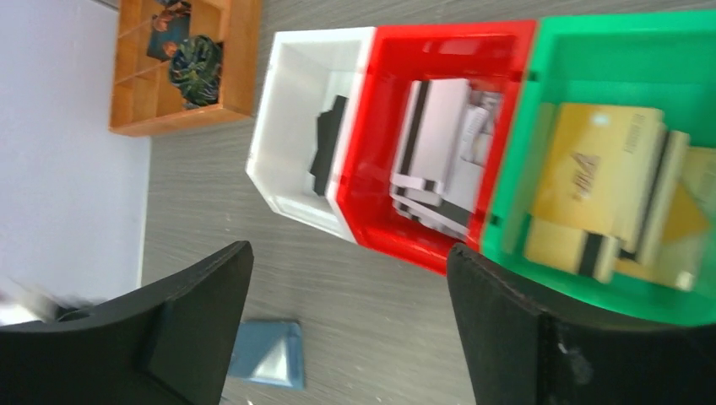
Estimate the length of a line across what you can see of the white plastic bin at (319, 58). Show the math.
Real size ≈ 17.9 cm
Edge pixels: (298, 220), (317, 30)
Size in the image = sqrt((317 - 298)^2 + (220 - 30)^2) = 191 px
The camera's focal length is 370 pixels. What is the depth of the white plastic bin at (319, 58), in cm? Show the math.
Distance from the camera = focal length * real size / size in the image = 370 * 17.9 / 191 = 34.7 cm
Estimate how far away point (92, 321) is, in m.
0.07
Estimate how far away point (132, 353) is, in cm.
7.1
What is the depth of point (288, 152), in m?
0.39
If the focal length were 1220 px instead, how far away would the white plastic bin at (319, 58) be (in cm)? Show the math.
Distance from the camera = focal length * real size / size in the image = 1220 * 17.9 / 191 = 114.3 cm
